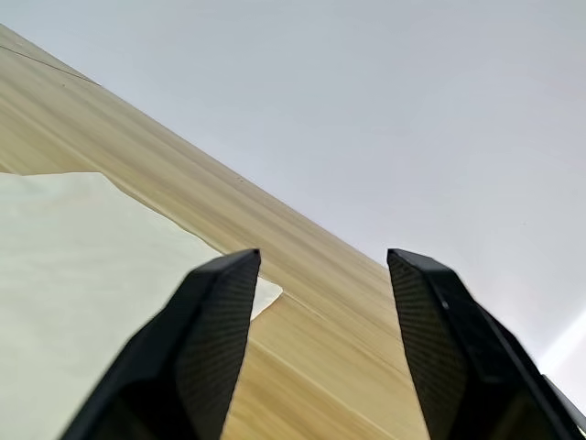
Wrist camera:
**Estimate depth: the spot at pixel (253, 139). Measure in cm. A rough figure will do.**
59 centimetres.

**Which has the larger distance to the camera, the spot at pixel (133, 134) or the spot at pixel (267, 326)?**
The spot at pixel (133, 134).

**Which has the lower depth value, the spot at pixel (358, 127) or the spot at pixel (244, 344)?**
The spot at pixel (244, 344).

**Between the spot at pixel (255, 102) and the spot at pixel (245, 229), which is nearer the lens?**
The spot at pixel (245, 229).

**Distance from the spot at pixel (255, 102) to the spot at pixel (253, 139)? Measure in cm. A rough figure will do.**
7 centimetres.

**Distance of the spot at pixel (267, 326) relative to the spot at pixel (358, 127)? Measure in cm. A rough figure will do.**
43 centimetres.

